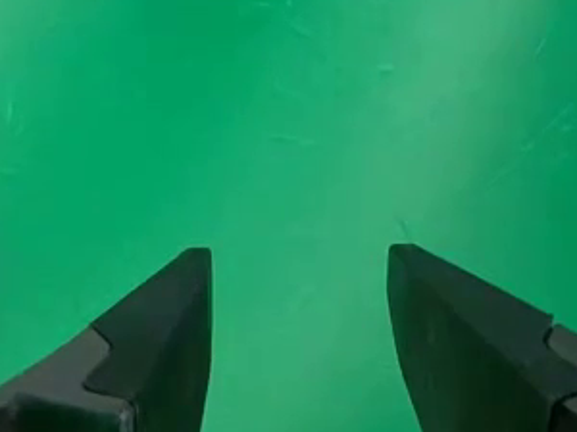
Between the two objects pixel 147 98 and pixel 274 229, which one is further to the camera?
pixel 147 98

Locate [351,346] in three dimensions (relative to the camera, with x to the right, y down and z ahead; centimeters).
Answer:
(2.3, 4.8, 23.7)

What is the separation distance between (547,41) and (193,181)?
6.74 inches

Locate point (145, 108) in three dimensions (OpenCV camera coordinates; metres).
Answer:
(-0.067, -0.050, 0.285)

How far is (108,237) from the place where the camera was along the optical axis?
0.260 metres

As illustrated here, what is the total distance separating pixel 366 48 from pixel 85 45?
0.139 metres

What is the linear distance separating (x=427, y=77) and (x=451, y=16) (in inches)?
1.47

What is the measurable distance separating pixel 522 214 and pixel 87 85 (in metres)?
0.203

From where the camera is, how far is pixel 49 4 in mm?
315

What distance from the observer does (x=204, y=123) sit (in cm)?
28.0

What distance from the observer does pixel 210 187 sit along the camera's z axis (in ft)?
0.874

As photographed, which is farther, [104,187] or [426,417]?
[104,187]

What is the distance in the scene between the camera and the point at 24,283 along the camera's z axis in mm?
254

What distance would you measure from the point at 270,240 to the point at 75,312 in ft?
0.273

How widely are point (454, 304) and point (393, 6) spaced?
0.799 ft

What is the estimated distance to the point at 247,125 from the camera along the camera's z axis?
0.911 feet

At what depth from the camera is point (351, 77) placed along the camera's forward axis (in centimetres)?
28.4

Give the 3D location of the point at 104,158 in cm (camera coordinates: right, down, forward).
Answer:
(-8.3, -2.6, 27.5)

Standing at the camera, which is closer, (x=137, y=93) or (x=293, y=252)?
(x=293, y=252)

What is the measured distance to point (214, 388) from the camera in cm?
23.4

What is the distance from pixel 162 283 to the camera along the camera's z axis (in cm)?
8.9

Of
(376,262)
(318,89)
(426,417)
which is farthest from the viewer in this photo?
(318,89)

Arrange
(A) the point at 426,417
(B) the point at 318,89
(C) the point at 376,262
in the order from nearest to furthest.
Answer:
(A) the point at 426,417 < (C) the point at 376,262 < (B) the point at 318,89
